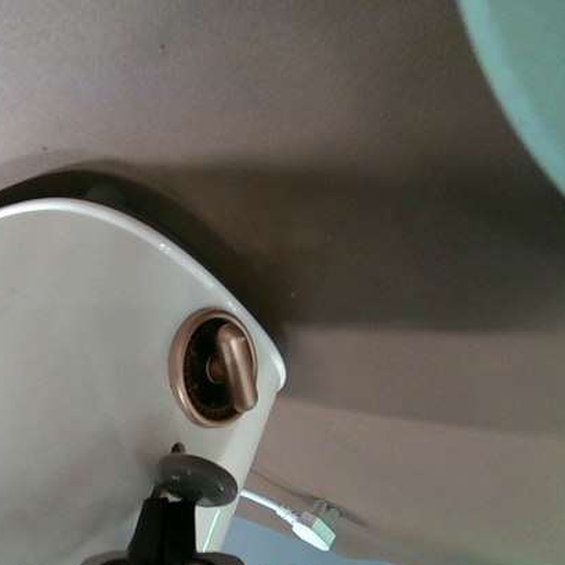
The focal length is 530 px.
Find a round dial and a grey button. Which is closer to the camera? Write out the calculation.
Round dial: at (216, 365), depth ≈ 17.9 cm
Grey button: at (199, 478), depth ≈ 14.2 cm
Comparison: 14.2 < 17.9
Closer: grey button
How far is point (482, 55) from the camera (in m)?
0.094
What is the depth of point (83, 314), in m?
0.161
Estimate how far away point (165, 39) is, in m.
0.124
